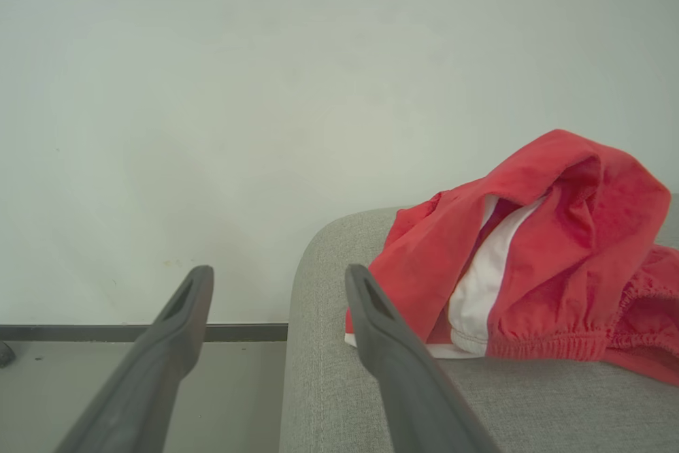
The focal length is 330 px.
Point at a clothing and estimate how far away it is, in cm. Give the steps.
Pixel: (523, 270)
Edge pixels: (545, 357), (573, 134)
Size in the image = √((573 - 545)² + (357 - 134)²) = 225 px
Real size ≈ 11.6 cm
Distance from the camera = focal length × real size / size in the image = 330 × 11.6 / 225 = 17.0 cm
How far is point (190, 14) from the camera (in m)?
0.366
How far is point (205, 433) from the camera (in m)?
0.561
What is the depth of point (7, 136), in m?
0.470
